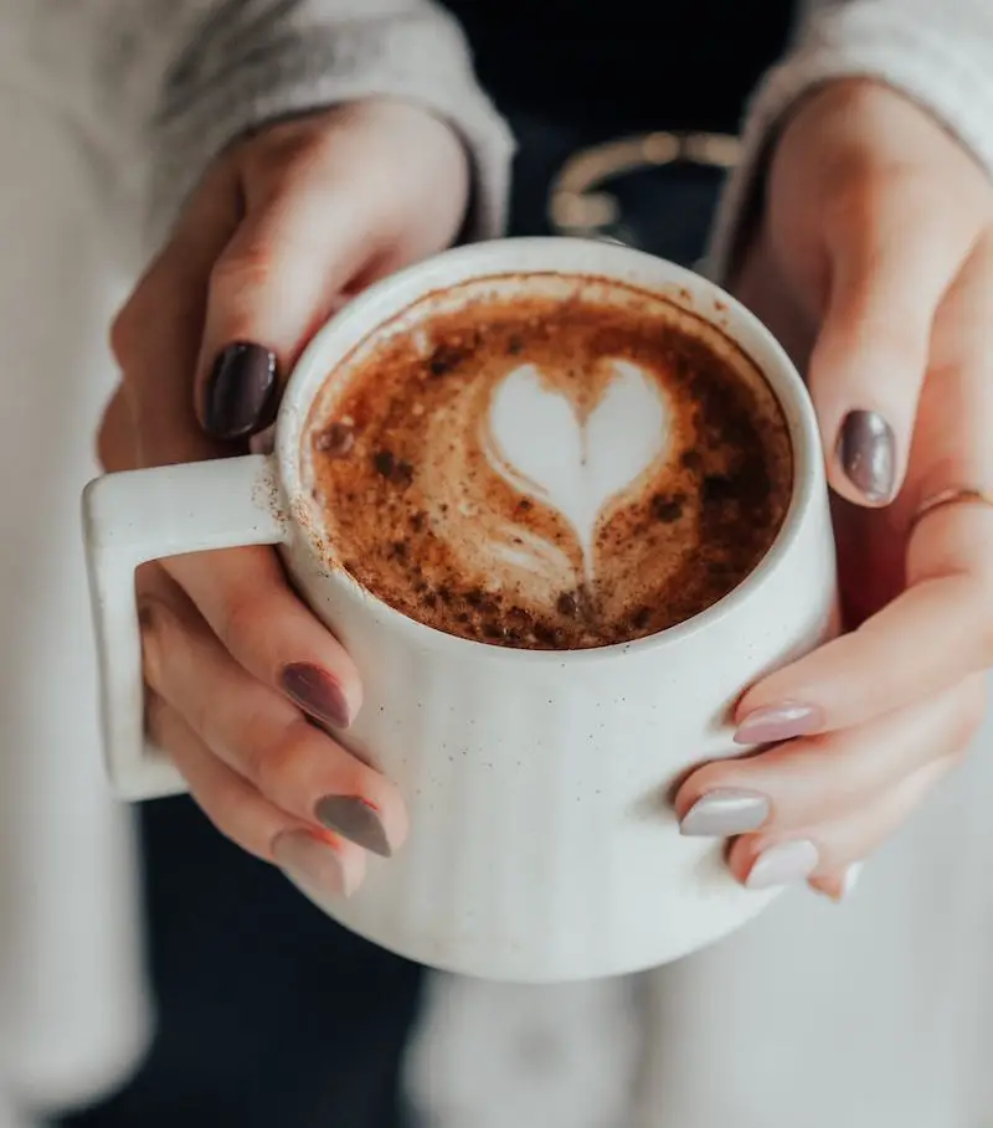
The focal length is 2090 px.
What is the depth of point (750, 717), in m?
0.34
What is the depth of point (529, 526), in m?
0.36
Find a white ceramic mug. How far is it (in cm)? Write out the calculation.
Pixel: (500, 716)
Edges: (215, 462), (749, 915)
Size in pixels = sqrt((749 - 215)^2 + (915 - 462)^2) = 700 px
Real size: about 11.5 cm
Depth = focal length * real size / size in pixels = 2090 * 11.5 / 700 = 34.3 cm
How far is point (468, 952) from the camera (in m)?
0.37
